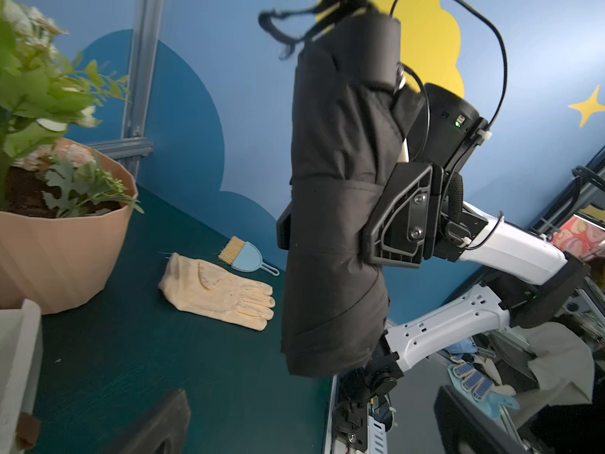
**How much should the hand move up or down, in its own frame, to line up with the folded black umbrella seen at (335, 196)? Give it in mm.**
Up 51 millimeters

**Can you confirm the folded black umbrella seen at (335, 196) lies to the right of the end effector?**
Yes

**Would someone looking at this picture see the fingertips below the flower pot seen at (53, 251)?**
Yes

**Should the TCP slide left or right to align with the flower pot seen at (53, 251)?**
Left

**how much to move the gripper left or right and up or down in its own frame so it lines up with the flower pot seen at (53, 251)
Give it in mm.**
Left 301 millimeters; down 54 millimeters

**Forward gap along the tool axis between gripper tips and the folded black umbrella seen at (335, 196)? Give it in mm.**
52 millimeters

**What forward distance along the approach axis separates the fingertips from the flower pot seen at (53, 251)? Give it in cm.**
19.4 centimeters

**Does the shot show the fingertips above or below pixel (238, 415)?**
Above

